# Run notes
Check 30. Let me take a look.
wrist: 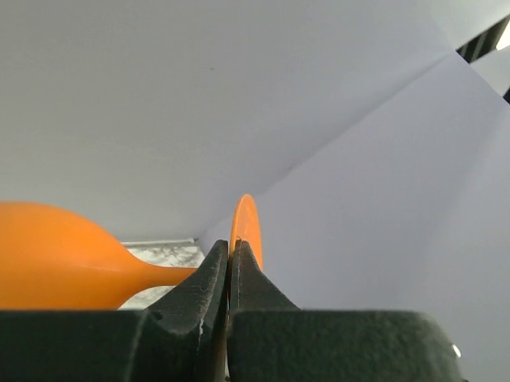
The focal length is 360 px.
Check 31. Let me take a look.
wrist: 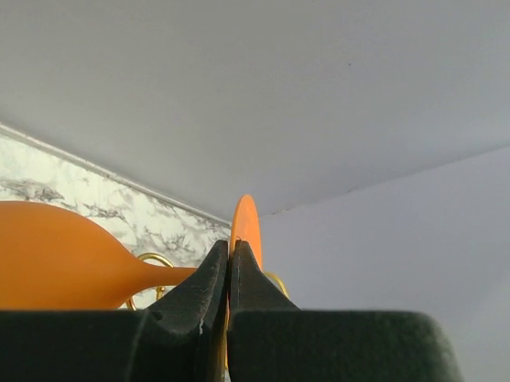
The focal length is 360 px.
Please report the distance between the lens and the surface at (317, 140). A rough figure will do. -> 29in
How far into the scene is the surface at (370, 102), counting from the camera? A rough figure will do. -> 25in
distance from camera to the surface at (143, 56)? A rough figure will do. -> 18in
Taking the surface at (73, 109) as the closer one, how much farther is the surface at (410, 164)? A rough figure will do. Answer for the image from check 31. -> 17in
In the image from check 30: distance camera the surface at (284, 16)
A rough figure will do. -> 20in
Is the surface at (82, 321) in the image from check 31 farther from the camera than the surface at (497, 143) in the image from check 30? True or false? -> false
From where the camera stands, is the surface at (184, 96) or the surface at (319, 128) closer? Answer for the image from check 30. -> the surface at (184, 96)
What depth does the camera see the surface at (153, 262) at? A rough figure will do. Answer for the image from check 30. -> 37in
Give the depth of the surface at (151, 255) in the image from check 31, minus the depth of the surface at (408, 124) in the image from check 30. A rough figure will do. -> -9in
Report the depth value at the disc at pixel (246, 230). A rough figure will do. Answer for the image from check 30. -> 7in
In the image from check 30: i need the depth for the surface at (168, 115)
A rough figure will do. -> 22in
